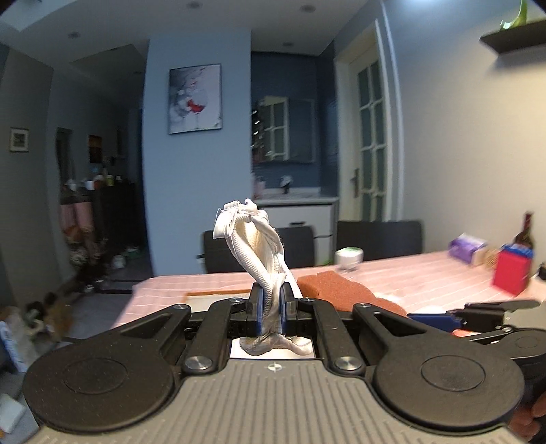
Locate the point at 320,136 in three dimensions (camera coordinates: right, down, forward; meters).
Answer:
(0.478, -0.974, 2.585)

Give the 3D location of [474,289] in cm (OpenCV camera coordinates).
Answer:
(62.9, 19.5, 60.9)

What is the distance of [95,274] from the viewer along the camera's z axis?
2240 millimetres

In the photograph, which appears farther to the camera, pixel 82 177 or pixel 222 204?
pixel 82 177

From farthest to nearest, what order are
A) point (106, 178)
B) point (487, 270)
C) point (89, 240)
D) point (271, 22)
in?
1. point (106, 178)
2. point (89, 240)
3. point (271, 22)
4. point (487, 270)

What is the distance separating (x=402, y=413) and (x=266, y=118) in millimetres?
2701

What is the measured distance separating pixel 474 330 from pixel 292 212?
2.10m

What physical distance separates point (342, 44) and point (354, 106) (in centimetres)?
58.3

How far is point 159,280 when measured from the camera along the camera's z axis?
0.77 metres

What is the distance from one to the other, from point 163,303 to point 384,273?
70.0 cm

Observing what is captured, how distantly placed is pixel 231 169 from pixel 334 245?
1.14m

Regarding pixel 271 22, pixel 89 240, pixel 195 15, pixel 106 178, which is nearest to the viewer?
pixel 195 15

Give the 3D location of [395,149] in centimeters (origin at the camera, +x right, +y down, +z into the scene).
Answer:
(72.1, -47.3, 136.8)

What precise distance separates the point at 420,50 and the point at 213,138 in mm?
1621

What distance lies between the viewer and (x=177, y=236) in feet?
6.76

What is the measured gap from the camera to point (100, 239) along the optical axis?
2.45 meters

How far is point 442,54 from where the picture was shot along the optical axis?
0.82 metres

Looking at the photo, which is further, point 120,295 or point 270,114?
point 270,114

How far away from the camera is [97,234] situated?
7.940ft

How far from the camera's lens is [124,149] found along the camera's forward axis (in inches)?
135.20

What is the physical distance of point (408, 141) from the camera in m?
1.26

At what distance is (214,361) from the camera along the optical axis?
6.1 cm

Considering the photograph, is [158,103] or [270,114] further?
[270,114]
